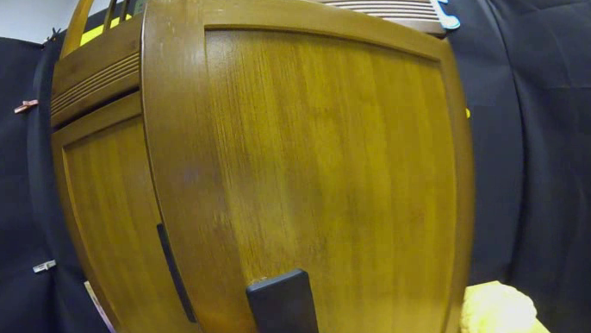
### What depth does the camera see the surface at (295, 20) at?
11.0 centimeters, roughly.

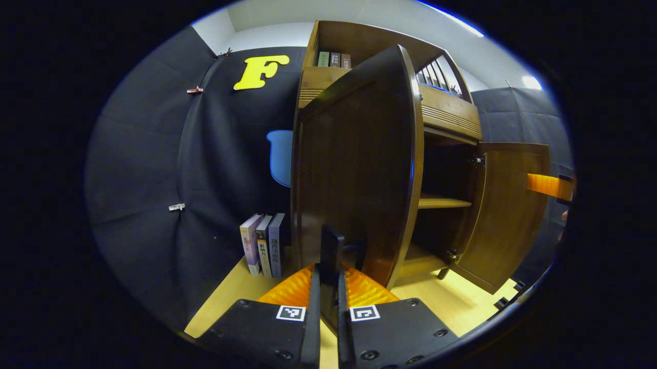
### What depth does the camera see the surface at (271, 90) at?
66.8 centimeters, roughly.

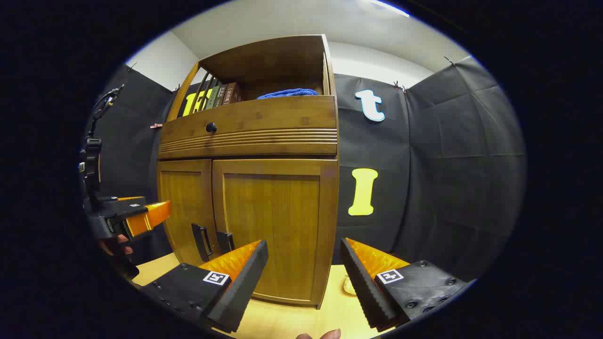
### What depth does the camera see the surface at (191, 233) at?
32.8 centimeters, roughly.

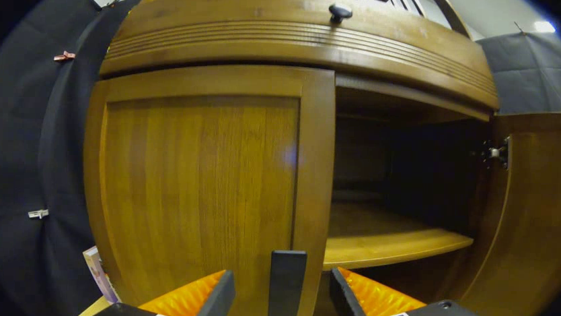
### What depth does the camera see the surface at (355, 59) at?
17.9 centimeters, roughly.

